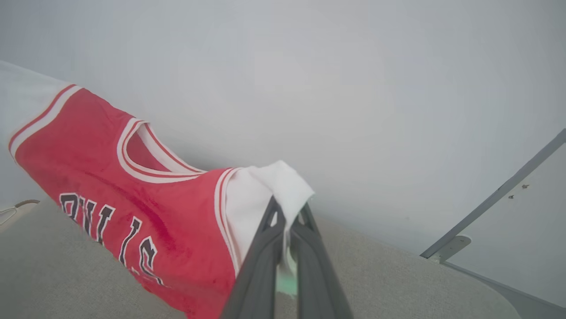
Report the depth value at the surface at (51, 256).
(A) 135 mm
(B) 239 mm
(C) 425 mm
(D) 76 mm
(C) 425 mm
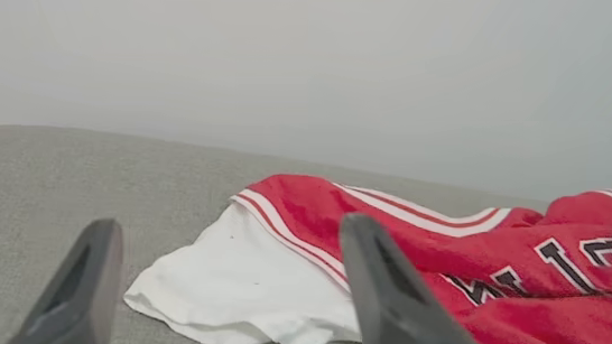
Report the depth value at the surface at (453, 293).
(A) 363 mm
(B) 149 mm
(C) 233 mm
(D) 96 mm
(A) 363 mm
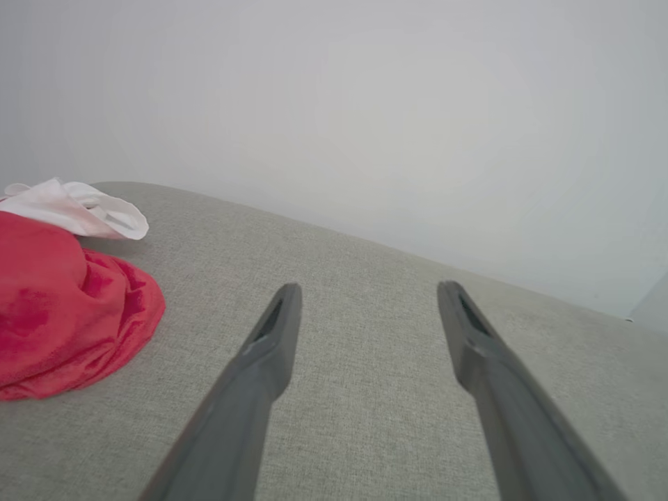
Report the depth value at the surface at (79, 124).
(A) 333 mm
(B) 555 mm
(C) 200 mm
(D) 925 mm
(B) 555 mm
